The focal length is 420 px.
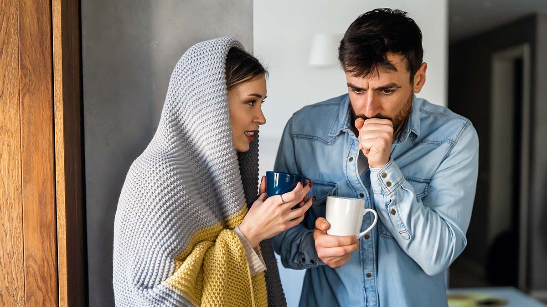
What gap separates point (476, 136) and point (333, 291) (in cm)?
60

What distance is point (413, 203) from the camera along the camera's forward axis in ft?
3.43

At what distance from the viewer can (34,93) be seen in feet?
3.51

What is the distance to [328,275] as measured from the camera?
1232 millimetres

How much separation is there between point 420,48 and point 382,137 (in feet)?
1.06

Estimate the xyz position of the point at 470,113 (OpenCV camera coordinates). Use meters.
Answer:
(2.22, -0.45, 4.74)

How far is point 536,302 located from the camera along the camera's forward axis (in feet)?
6.84

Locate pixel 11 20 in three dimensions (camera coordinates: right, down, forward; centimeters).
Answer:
(-65, -33, 105)

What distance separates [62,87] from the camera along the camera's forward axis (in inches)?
42.9

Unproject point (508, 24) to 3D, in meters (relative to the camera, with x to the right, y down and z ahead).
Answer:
(2.21, -1.21, 3.96)

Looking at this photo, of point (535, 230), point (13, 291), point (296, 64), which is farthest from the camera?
point (535, 230)

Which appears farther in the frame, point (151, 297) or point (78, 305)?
point (78, 305)

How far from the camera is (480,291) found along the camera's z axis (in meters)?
2.24

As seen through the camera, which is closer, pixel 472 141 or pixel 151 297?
pixel 151 297

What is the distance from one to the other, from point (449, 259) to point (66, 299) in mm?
1017

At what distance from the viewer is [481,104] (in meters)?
4.51

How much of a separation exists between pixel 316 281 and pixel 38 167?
834mm

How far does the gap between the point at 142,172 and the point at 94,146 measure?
431mm

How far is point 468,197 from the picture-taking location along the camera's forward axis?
44.5 inches

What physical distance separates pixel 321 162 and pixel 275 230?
305 mm

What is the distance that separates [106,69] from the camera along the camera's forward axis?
129 cm

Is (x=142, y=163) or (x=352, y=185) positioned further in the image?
(x=352, y=185)

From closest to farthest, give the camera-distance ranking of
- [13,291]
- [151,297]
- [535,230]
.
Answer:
[151,297] < [13,291] < [535,230]
